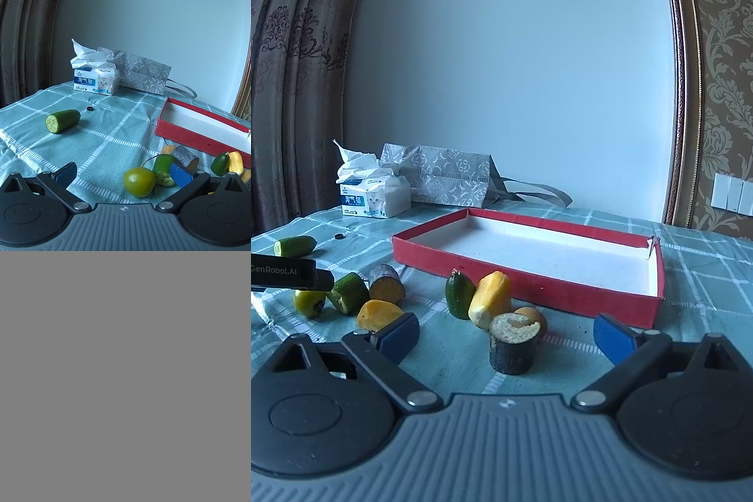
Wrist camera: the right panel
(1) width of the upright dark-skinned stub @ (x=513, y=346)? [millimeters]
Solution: Roughly 31 mm.
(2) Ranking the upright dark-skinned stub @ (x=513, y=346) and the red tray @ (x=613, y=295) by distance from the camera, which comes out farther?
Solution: The red tray is more distant.
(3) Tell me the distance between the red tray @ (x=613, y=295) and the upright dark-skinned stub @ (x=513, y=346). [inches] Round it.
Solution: roughly 4 in
